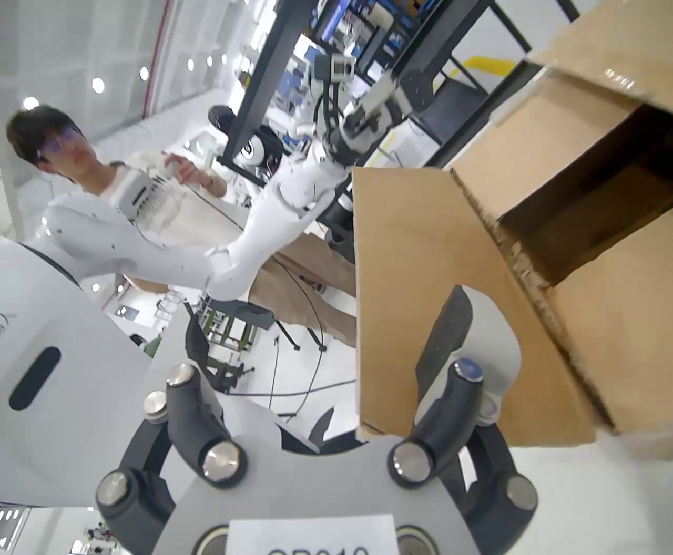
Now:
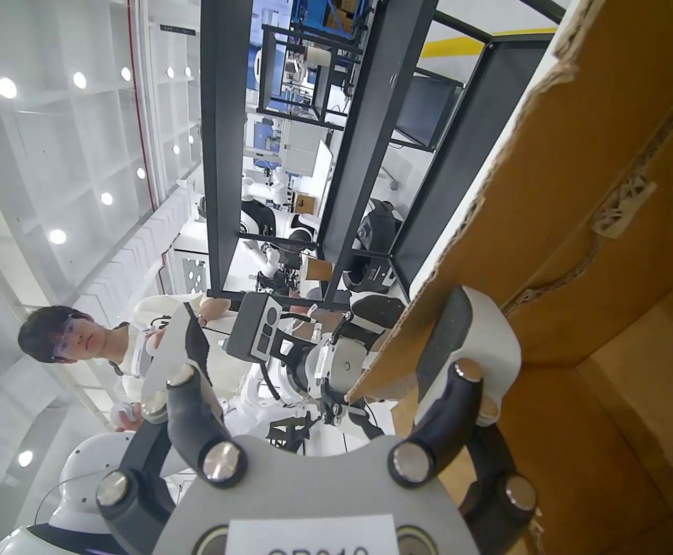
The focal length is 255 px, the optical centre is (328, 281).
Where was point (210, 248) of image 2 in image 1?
[241, 110]
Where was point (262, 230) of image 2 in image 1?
[266, 158]
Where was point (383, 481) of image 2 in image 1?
on the gripper
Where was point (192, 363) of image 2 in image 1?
on the gripper
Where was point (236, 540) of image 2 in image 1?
on the gripper
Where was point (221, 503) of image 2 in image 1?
on the gripper
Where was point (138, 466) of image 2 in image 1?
on the gripper
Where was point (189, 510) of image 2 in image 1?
on the gripper
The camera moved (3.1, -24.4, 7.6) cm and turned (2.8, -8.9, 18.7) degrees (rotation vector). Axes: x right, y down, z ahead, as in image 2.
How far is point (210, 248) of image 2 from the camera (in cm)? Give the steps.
In image 1: (241, 110)
Lens distortion: too large to triangulate
Depth ~ 57.6 cm
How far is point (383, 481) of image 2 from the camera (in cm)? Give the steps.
In image 1: it moves with the camera, so can't triangulate
Depth ~ 5.6 cm
